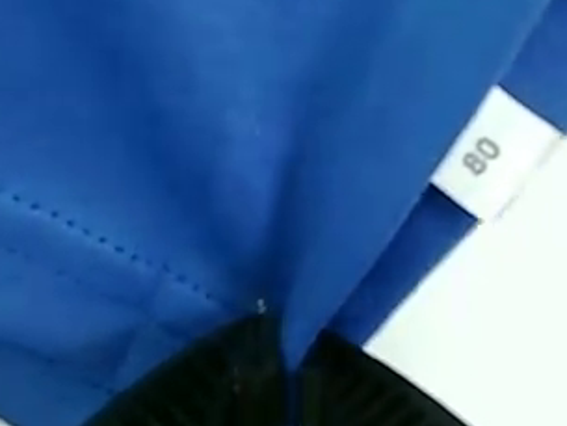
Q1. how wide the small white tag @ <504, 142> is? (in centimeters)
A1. 1.7 centimeters

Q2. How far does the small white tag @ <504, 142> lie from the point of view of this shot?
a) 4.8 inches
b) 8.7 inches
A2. a

